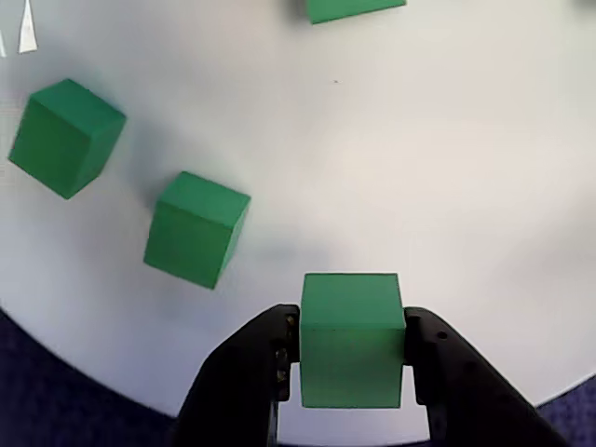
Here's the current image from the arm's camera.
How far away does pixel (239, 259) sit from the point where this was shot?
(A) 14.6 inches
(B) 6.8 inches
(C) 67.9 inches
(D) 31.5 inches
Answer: (B)
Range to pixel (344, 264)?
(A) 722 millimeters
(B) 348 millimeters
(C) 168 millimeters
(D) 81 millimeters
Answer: (C)
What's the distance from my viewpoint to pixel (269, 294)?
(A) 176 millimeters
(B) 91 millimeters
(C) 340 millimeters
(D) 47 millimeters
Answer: (A)
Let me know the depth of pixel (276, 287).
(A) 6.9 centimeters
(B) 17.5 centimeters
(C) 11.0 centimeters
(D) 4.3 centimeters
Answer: (B)
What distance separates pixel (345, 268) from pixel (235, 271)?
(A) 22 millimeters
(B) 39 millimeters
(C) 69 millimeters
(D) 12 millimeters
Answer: (B)
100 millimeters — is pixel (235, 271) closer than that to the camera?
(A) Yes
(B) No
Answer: (B)
